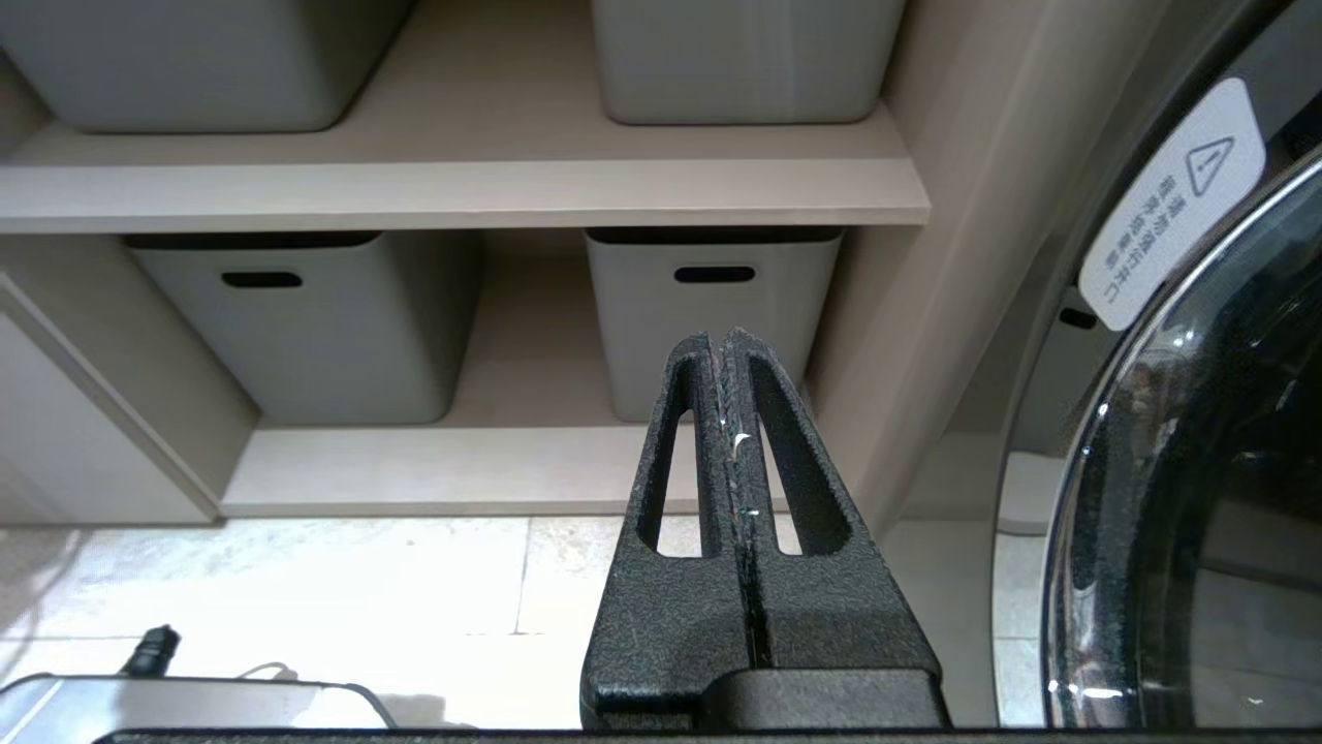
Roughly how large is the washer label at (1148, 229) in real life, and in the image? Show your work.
True span ≈ 9.5 cm
Opposite edges: (1085, 300), (1253, 115)
Span in the image = √((1253 - 1085)² + (300 - 115)²) = 250 px
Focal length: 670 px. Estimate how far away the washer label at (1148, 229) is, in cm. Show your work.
Distance from the camera = focal length × true span / span in the image = 670 × 9.5 / 250 = 25.5 cm
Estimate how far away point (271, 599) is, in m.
0.728
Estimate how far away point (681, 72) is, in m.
0.515
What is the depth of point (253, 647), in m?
0.694
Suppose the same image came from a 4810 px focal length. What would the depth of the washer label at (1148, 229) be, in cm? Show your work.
Distance from the camera = focal length × true span / span in the image = 4810 × 9.5 / 250 = 182.8 cm
